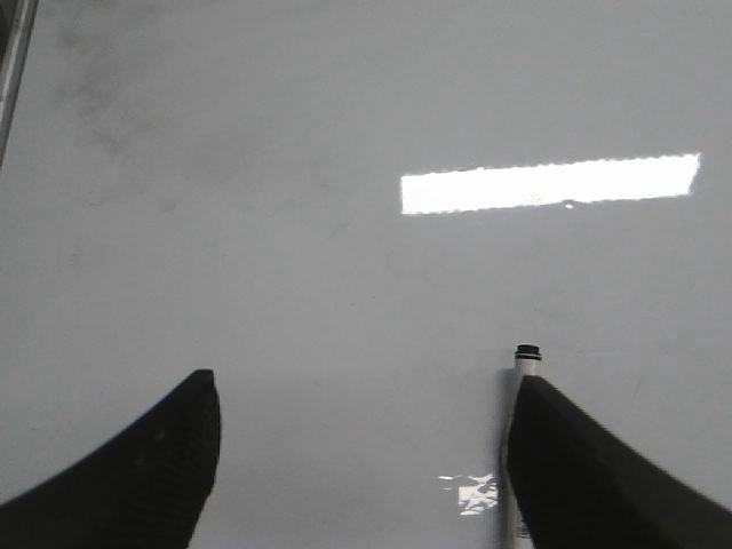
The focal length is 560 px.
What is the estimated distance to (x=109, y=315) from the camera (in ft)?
1.258

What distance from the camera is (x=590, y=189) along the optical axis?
1.307ft

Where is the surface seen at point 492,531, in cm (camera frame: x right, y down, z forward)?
(7.4, 16.4, 33.4)

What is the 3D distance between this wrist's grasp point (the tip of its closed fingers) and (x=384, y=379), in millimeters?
253

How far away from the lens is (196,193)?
410 mm

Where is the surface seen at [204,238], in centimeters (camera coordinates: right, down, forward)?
(-11.5, -0.9, 39.9)

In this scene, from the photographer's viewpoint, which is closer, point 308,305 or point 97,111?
point 308,305

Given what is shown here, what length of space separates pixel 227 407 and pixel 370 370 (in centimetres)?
9.4

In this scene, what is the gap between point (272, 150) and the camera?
418 millimetres

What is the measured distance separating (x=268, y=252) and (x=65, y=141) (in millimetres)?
180

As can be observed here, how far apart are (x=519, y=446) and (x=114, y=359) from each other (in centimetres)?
33.0

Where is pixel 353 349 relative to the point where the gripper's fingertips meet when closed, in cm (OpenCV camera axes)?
(-0.8, 3.1, 25.4)

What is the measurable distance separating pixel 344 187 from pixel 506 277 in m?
0.130

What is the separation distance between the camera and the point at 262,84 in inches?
17.12

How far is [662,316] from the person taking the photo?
370mm

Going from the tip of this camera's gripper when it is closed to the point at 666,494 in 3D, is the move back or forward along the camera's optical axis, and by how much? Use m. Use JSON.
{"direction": "back", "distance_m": 0.041}

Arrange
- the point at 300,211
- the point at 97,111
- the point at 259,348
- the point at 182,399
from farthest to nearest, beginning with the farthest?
the point at 97,111 > the point at 300,211 > the point at 259,348 > the point at 182,399

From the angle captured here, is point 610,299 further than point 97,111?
No

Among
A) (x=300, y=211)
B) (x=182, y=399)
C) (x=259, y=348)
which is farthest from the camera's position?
(x=300, y=211)

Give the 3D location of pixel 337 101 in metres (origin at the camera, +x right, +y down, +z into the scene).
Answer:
(-0.022, -0.114, 0.428)

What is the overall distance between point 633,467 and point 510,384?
28.8cm

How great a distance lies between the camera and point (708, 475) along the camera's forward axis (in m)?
0.340

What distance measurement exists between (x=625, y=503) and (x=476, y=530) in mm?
295

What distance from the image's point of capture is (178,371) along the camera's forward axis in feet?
1.213

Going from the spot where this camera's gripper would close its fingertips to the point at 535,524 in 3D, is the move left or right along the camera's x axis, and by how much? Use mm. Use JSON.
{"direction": "right", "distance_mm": 30}

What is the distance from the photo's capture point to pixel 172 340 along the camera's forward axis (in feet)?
1.234

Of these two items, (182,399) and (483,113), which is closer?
(182,399)
